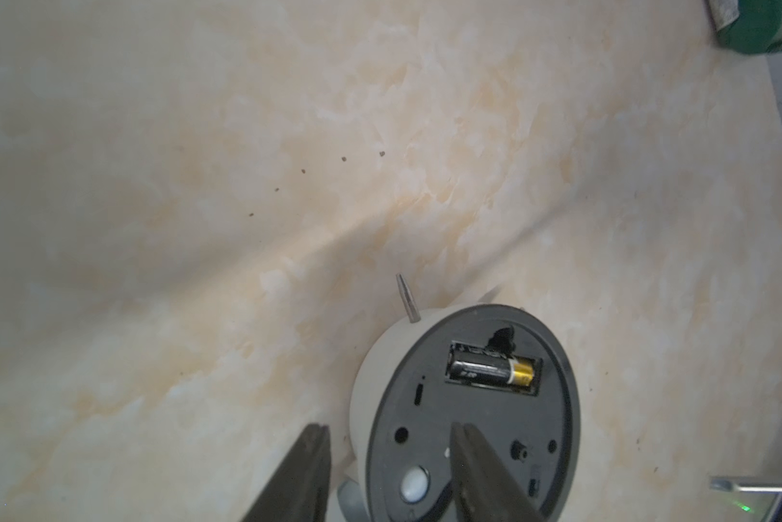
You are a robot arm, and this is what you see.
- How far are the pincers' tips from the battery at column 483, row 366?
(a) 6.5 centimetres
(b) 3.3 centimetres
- (a) 6.5 centimetres
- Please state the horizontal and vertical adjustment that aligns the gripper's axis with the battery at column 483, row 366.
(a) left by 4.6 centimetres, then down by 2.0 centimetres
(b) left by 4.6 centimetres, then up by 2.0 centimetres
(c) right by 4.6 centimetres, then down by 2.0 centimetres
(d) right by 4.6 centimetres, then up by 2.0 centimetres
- (c) right by 4.6 centimetres, then down by 2.0 centimetres
